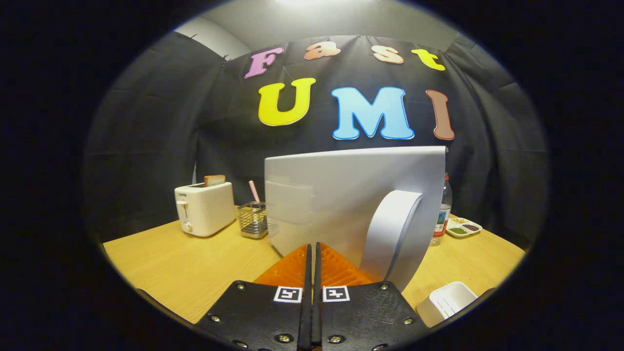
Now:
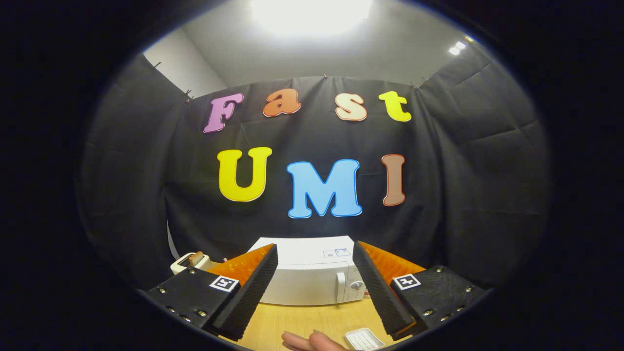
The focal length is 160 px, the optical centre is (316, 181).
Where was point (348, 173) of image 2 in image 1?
[395, 98]
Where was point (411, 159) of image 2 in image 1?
[453, 101]
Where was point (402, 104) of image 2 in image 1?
[434, 59]
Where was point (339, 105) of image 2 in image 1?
[376, 51]
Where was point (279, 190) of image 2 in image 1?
[322, 116]
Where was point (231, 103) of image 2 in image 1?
[271, 54]
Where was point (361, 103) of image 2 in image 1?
[397, 53]
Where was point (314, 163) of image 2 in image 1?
[359, 89]
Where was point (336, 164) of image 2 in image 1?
[381, 89]
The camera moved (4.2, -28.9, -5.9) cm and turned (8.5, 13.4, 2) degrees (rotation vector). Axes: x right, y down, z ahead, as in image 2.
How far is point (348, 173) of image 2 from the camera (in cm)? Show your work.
In image 1: (395, 98)
Lens distortion: too large to triangulate
Depth by eye ≈ 74.1 cm
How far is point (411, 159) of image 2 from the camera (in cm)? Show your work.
In image 1: (453, 101)
Lens distortion: too large to triangulate
Depth by eye ≈ 77.1 cm
